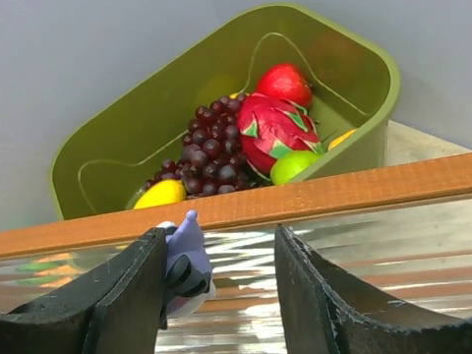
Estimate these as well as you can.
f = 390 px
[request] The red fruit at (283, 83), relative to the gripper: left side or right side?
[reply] right
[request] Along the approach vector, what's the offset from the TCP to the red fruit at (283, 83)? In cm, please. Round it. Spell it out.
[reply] thirty-five centimetres
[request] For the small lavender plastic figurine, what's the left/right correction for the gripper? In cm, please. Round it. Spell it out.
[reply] one centimetre left
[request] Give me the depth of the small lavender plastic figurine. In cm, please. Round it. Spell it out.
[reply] fourteen centimetres
